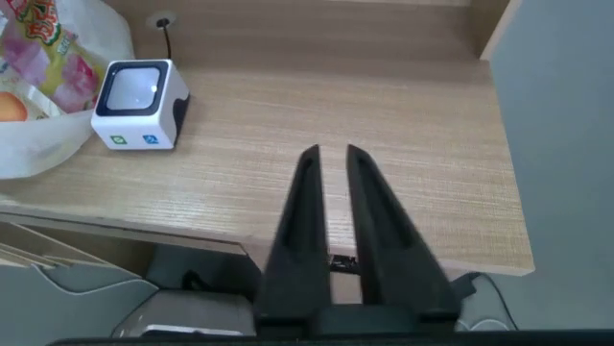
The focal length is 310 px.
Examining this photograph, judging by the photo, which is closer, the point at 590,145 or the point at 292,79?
the point at 292,79

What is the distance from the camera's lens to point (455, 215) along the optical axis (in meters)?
0.372

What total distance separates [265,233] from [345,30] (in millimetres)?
380

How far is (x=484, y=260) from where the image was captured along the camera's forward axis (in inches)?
13.54

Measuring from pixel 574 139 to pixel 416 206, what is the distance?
4.224 feet

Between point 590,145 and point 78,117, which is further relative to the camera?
point 590,145

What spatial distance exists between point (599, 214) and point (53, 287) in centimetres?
185.9

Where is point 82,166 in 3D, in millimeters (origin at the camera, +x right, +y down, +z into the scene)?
(-289, -5, 403)

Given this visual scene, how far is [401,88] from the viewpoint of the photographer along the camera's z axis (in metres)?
0.468

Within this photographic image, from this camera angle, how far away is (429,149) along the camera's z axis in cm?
41.6

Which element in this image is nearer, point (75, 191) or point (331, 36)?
point (75, 191)

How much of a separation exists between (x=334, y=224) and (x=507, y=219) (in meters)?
0.204

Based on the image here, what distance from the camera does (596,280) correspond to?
0.987 m

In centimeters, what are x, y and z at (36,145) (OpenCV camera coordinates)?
(-34.7, -3.2, 40.1)

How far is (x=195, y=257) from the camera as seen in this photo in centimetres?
102.1

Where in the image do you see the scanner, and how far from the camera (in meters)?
(139, 101), 0.402 meters

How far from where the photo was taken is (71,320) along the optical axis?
3.119 feet

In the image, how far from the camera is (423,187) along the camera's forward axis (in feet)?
1.274

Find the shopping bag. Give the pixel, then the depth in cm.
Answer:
(38, 143), 40.1 cm
